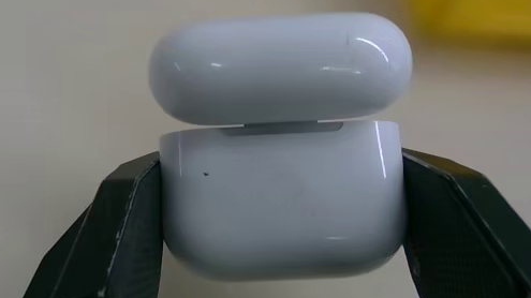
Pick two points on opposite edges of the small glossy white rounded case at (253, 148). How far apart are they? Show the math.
Physical span: about 4.9 cm
Edges: (160, 153), (399, 141)
Span in pixels = sqrt((399 - 160)^2 + (153 - 141)^2) = 239 px
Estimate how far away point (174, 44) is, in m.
0.077
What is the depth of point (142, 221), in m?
0.075
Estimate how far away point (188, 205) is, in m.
0.081
